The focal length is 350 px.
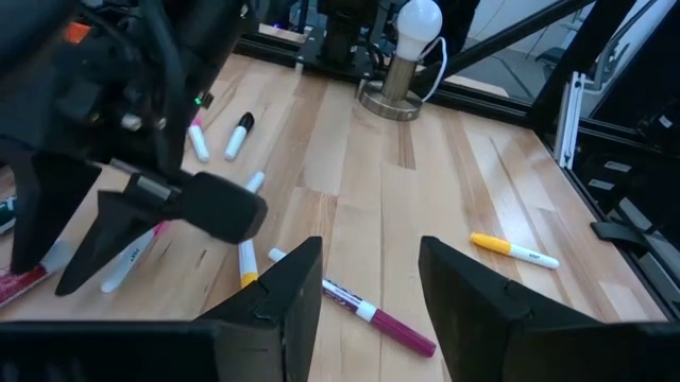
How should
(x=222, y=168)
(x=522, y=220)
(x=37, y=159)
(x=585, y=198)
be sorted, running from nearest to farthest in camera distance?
(x=37, y=159)
(x=222, y=168)
(x=522, y=220)
(x=585, y=198)

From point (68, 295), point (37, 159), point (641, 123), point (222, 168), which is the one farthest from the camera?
point (641, 123)

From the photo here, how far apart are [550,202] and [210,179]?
0.411 m

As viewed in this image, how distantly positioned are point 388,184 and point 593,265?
0.741 ft

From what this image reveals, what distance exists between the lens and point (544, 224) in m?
0.386

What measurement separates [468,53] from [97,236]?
530mm

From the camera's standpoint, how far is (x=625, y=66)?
2423 millimetres

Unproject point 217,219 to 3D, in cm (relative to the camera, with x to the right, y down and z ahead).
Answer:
(-6.4, 1.3, 17.7)

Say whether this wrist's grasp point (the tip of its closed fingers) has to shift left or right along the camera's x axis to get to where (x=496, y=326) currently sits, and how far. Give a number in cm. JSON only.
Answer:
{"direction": "right", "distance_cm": 1.9}

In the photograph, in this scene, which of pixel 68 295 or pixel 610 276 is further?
pixel 610 276

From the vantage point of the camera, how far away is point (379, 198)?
0.355m

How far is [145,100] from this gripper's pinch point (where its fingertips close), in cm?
12.6

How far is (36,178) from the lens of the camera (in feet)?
0.593

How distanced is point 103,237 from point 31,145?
57 millimetres

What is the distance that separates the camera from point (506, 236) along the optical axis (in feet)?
1.161

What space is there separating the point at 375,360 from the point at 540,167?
1.332 feet

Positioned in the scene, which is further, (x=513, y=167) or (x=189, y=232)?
(x=513, y=167)

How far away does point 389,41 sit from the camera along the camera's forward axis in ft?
1.822

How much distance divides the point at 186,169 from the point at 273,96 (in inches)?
7.68

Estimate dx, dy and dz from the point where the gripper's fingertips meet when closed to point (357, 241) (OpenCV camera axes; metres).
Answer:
(0.003, 0.022, 0.192)

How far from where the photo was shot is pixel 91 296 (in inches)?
8.43

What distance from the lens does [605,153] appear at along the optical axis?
1.970ft

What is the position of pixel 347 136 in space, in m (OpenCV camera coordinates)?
(0.007, -0.073, 0.435)

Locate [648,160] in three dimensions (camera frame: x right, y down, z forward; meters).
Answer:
(0.543, -0.059, 0.603)

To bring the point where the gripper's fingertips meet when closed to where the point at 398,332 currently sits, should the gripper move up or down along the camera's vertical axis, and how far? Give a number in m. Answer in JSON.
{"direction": "down", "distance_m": 0.075}

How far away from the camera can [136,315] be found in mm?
211

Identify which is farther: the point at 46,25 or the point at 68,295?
the point at 68,295
